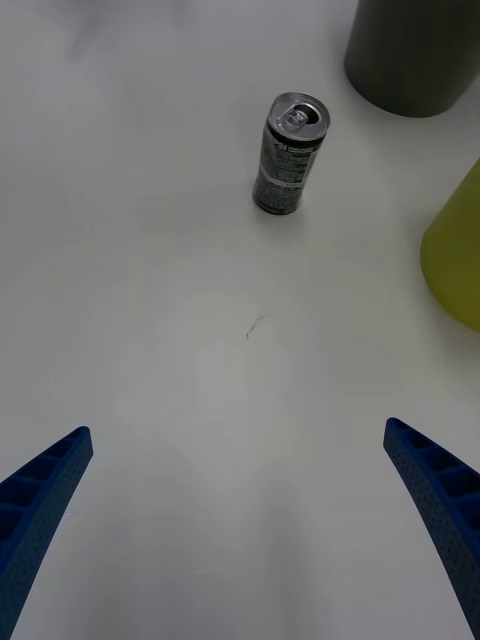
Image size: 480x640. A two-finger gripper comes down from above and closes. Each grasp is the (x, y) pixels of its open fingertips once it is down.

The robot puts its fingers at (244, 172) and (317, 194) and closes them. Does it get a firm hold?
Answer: No

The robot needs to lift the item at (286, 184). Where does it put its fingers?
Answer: [[251, 129], [328, 158]]

